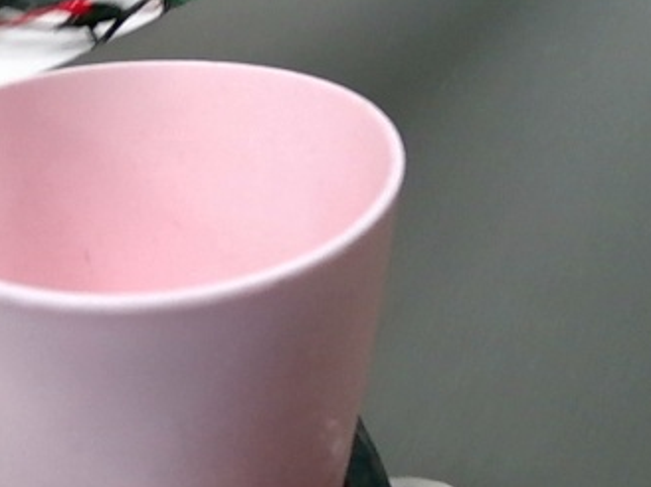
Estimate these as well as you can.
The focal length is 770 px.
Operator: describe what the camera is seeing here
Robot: A close-up of an empty pink cup over a plain grey surface, with red and black wires on something white at the top left and a dark object partly hidden behind the cup.
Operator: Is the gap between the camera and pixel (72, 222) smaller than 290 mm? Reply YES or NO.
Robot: YES
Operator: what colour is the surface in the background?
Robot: dark grey
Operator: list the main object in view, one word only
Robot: cup
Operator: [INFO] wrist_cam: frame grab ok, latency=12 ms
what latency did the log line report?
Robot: The log reported a latency of 12 ms.
